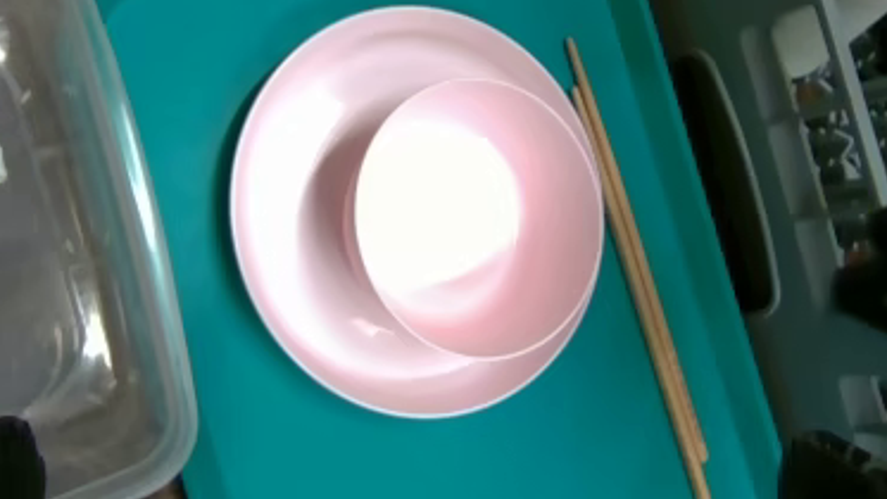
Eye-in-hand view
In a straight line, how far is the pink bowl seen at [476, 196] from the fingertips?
roughly 283 mm
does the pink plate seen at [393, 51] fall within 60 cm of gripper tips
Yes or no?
yes
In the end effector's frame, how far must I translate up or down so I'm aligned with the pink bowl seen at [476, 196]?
down by 97 mm
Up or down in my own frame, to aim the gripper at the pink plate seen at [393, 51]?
down
